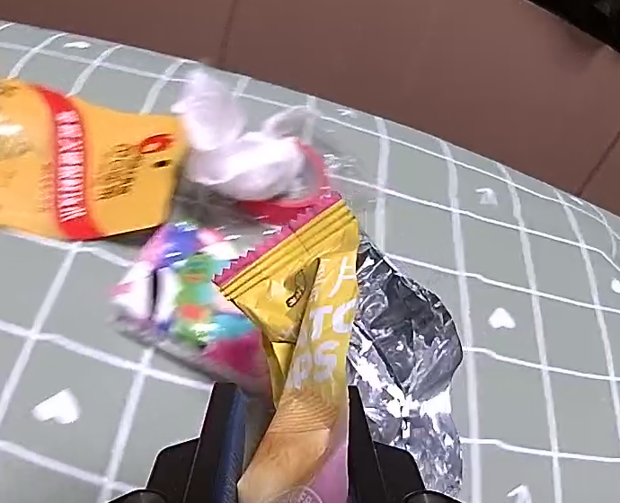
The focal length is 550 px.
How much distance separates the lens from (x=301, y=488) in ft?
0.298

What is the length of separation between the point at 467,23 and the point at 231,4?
0.252 meters

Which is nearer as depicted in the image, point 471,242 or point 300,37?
point 471,242

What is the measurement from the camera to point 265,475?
3.75 inches

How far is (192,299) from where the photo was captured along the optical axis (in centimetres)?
20.7

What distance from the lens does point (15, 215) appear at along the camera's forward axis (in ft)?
0.769

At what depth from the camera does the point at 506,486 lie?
216 millimetres

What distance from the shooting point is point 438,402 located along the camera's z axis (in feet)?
0.429

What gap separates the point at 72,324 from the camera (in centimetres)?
20.9

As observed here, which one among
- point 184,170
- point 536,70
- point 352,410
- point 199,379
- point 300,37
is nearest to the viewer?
point 352,410

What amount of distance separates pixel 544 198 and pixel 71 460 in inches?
13.26

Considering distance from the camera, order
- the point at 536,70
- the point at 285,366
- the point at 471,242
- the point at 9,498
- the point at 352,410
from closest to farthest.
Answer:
the point at 352,410, the point at 285,366, the point at 9,498, the point at 471,242, the point at 536,70

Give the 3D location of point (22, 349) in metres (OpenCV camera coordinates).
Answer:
(-0.112, 0.039, 0.194)

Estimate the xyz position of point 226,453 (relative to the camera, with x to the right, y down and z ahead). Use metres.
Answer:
(-0.015, 0.036, 0.093)

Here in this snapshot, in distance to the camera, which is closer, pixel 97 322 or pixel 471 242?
pixel 97 322

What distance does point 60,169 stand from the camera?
26.0 centimetres

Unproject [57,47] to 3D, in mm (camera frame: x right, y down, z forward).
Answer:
(-171, -140, 330)

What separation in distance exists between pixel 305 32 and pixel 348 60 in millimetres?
54

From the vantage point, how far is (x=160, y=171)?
260mm

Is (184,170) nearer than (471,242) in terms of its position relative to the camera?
Yes

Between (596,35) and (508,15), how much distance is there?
94 mm

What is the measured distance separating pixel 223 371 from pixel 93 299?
2.62 inches

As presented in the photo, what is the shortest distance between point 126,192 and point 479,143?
0.440m
